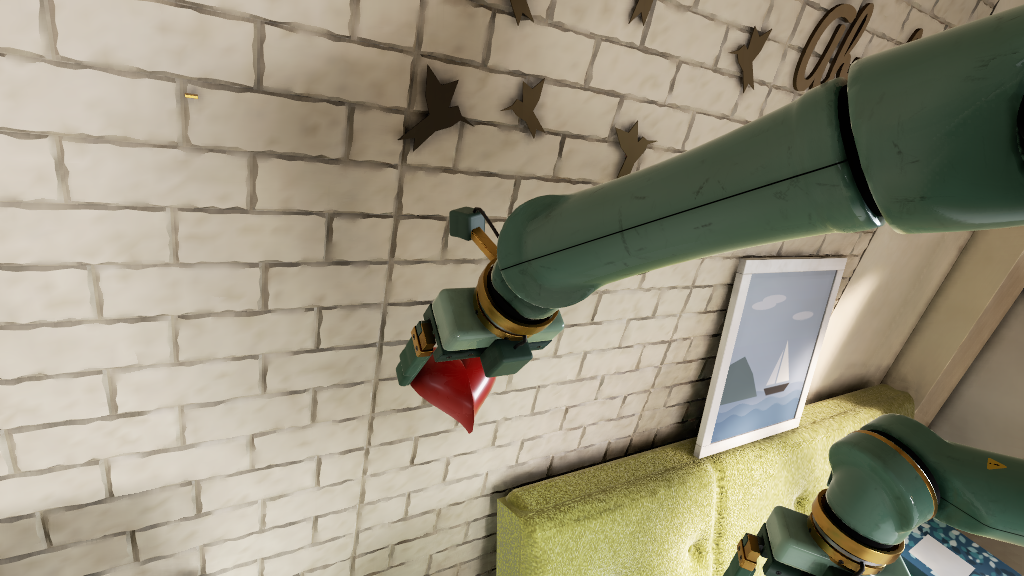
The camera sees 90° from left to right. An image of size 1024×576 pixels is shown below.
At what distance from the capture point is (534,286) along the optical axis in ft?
1.168

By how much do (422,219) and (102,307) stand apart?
0.398 meters

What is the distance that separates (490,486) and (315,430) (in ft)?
1.482

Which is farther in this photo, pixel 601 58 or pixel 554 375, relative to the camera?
pixel 554 375

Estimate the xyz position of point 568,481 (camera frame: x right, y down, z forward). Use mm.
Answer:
(126, 430, 1152)

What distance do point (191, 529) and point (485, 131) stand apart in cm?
76.0

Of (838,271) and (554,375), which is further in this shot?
(838,271)

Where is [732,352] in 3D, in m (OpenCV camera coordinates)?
(0.534, 0.156, 1.255)

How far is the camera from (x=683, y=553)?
1.250 metres

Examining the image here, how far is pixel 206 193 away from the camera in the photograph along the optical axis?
603mm

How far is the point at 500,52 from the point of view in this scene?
0.695 m

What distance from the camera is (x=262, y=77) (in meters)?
0.578

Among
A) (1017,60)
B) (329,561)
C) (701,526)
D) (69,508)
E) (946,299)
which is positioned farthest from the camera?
(946,299)

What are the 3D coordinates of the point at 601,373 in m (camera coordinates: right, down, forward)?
(0.197, 0.188, 1.140)

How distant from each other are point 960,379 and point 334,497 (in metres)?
2.428

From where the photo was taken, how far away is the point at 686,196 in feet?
0.873

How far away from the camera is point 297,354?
75.7cm

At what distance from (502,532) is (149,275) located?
0.821m

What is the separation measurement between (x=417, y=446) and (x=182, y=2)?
2.462ft

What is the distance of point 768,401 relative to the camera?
142.2cm

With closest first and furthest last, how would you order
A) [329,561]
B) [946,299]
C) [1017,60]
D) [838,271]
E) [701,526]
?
[1017,60] < [329,561] < [701,526] < [838,271] < [946,299]

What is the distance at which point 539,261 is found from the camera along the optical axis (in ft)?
1.128

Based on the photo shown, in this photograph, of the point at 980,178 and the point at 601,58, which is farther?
the point at 601,58
